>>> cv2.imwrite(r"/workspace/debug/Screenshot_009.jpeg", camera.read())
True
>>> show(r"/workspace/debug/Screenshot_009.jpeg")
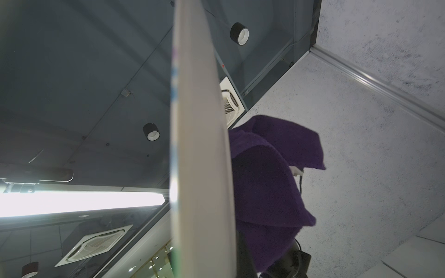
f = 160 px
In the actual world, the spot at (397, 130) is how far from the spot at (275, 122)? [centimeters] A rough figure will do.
63

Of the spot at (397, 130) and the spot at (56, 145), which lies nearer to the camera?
spot at (397, 130)

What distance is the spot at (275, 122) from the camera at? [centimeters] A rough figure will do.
19

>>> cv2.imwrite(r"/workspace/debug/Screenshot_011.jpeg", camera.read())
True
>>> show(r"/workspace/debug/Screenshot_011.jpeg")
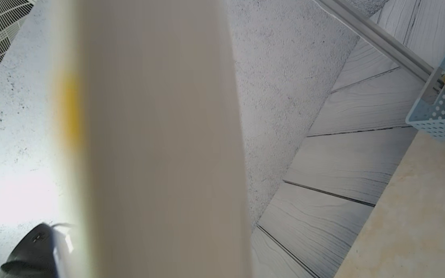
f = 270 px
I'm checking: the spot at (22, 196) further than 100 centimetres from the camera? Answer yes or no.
No

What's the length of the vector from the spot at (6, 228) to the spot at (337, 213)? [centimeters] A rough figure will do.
78

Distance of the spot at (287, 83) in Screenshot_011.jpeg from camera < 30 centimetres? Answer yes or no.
No

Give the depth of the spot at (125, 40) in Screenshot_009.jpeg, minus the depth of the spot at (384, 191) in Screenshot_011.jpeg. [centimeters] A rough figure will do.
77

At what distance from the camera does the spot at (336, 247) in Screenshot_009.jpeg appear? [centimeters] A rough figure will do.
53

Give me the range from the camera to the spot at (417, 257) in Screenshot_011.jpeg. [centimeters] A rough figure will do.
47

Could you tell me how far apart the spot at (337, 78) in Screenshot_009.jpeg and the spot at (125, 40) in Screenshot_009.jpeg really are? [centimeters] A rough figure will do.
171

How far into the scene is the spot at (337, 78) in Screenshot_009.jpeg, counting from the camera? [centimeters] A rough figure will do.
62

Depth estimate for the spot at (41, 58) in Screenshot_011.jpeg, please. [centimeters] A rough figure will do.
59

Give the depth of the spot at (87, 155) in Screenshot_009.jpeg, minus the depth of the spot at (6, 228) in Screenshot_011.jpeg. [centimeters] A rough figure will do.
134

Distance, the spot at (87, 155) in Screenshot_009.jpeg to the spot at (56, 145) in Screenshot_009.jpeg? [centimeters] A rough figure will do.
31

